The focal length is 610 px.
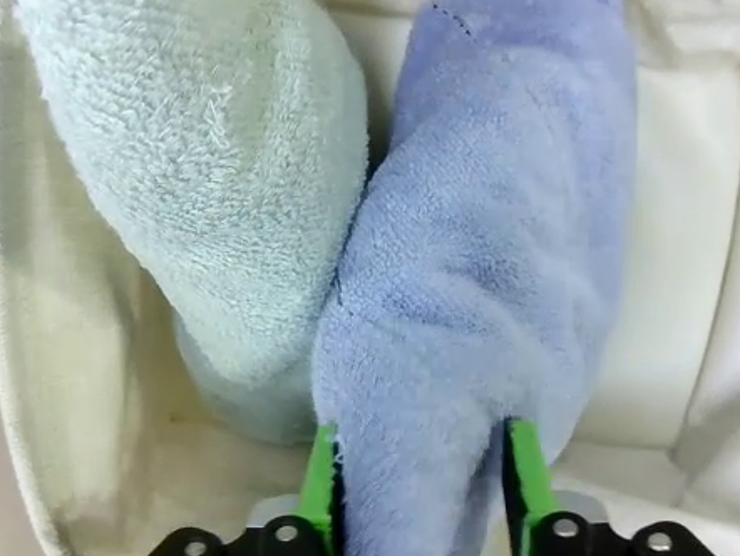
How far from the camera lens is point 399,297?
0.480 feet

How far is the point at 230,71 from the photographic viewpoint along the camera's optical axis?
9.9 cm

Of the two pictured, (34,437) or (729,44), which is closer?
(34,437)

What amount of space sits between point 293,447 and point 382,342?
0.14 m

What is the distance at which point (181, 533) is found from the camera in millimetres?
106

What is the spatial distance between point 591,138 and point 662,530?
110mm

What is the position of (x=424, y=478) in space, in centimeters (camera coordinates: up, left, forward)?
(-4.3, -1.1, 12.6)

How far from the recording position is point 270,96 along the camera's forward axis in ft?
0.38

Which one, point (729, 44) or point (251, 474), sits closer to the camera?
point (729, 44)

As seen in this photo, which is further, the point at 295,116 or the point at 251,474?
the point at 251,474

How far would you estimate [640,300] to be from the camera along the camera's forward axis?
0.842 feet

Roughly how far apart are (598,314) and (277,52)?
121 millimetres

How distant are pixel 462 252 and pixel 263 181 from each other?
0.176 ft

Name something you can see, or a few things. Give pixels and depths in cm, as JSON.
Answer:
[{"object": "light blue towel", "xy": [476, 282], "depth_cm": 14.9}]

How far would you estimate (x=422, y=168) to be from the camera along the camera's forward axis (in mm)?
157

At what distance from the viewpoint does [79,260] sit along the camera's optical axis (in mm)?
175

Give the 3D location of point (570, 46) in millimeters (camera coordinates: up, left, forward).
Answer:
(67, -56, 160)

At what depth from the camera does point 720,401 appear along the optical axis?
248 mm
